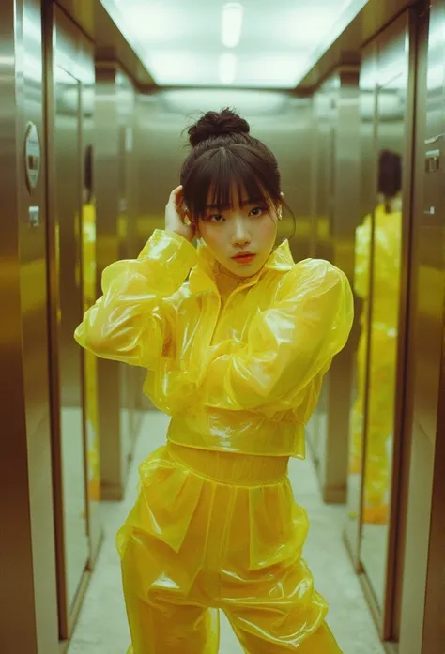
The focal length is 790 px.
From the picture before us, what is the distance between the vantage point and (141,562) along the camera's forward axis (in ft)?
5.85

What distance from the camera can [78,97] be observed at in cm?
277

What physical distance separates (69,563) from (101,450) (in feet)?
3.60

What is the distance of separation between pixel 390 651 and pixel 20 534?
130 cm

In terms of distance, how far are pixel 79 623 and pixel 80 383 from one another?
0.84 m

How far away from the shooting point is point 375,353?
3023mm

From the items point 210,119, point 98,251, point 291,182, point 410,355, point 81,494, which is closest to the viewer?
point 210,119

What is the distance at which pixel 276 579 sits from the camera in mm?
1747

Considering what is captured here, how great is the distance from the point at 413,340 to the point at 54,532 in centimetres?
128

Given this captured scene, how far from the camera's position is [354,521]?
327 cm

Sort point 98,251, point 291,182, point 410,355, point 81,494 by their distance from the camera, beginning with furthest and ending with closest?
point 291,182, point 98,251, point 81,494, point 410,355

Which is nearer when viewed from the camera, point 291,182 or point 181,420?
point 181,420

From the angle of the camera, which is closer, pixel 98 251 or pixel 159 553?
pixel 159 553

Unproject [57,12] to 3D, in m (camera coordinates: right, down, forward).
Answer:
(-0.49, -0.94, 2.36)

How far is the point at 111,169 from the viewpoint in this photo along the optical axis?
139 inches

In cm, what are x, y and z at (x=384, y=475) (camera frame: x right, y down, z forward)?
(64, 59, 313)

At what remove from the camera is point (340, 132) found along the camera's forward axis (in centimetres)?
348

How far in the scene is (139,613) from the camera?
180 centimetres

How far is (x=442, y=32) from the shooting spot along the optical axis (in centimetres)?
195

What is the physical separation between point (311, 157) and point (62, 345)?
2048 mm

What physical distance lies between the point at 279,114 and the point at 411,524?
236cm

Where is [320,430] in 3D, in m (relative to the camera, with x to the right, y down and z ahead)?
(0.50, 0.52, 3.99)

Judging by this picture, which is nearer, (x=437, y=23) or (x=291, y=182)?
(x=437, y=23)
